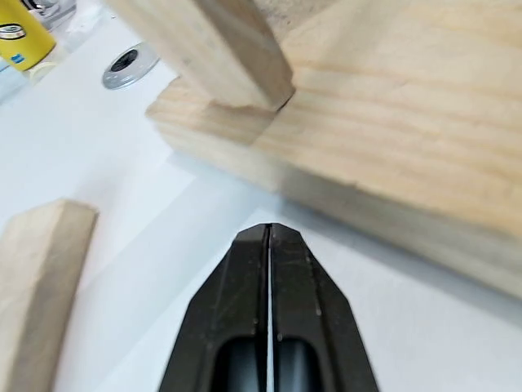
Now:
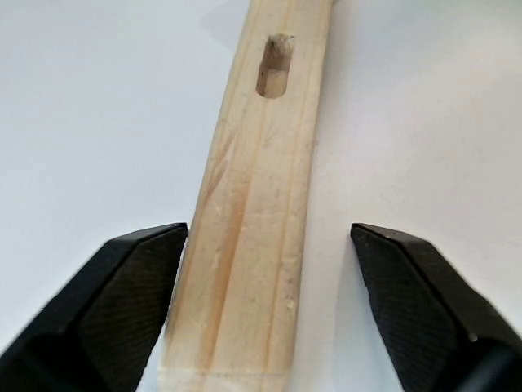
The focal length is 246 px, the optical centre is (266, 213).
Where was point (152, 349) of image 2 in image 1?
out of view
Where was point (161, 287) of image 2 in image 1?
on the gripper
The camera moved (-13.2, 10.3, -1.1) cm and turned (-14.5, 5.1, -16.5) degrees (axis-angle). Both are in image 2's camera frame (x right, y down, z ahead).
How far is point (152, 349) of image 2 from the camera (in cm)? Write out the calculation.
In image 1: out of view, so can't triangulate
Estimated depth ≈ 7.6 cm
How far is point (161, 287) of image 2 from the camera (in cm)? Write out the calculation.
In image 1: it moves with the camera, so can't triangulate
Estimated depth ≈ 7.7 cm
